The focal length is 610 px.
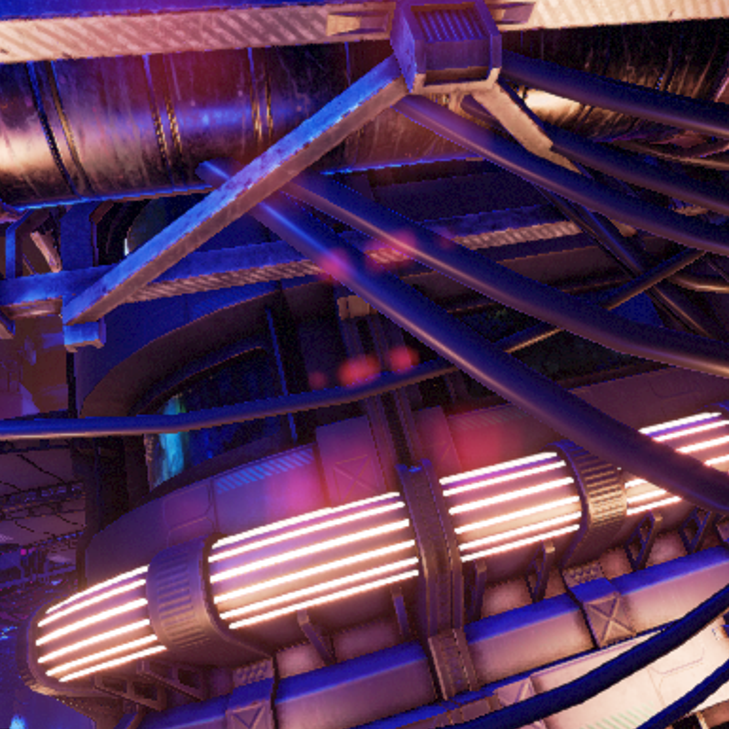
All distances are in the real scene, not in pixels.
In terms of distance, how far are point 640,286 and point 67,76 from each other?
3.35 metres

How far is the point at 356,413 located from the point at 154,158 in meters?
3.73

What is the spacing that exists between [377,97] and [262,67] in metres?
0.69

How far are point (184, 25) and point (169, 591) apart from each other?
4421mm

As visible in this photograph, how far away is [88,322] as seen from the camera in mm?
3752

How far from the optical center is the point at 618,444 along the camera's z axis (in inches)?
112

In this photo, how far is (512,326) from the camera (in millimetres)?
7578

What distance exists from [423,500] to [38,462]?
9.49 meters

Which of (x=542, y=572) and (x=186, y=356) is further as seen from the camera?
(x=186, y=356)

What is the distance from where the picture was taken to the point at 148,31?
229 centimetres

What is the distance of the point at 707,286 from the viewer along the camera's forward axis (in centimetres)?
432

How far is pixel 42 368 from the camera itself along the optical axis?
80.1 metres

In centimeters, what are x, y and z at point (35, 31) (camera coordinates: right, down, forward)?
(-123, -125, 219)

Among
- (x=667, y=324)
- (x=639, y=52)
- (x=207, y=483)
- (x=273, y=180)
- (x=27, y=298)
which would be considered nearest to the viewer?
(x=273, y=180)

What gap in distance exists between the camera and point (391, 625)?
585 cm

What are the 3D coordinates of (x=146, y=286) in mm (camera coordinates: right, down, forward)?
(-1411, -519, 3924)

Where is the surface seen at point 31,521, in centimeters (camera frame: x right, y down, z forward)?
(-832, 385, 1562)

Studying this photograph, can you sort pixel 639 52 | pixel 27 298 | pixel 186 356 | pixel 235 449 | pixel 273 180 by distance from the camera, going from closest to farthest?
pixel 273 180 → pixel 639 52 → pixel 27 298 → pixel 235 449 → pixel 186 356

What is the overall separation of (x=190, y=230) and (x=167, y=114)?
0.58 metres

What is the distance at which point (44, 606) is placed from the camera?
6.48 meters

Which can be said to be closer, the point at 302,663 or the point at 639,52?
the point at 639,52

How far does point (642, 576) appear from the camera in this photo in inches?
245
